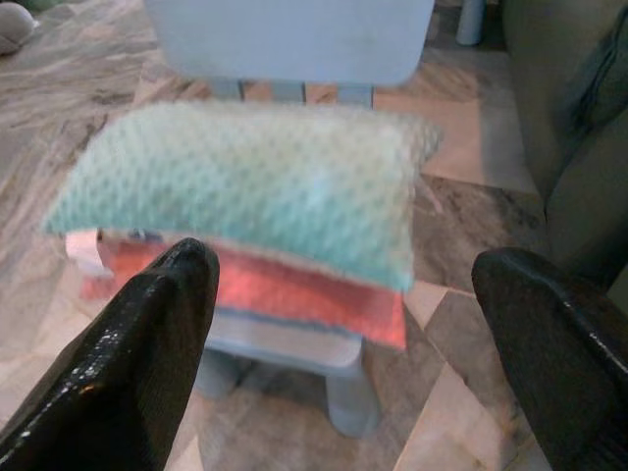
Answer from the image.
Measured from the camera, pixel (385,168) is 38.3cm away.
By my estimate, pixel (416,413) is 70.7cm from the camera.
In this photo, of pixel (488,187) and pixel (350,267), the more distant one is pixel (488,187).
From the camera's viewpoint, the farther of pixel (341,250) and pixel (270,286) is pixel (270,286).
From the lens, pixel (216,421) is about 72.6cm away.
distance from pixel (488,187) to pixel (216,421) is roughly 78.9cm
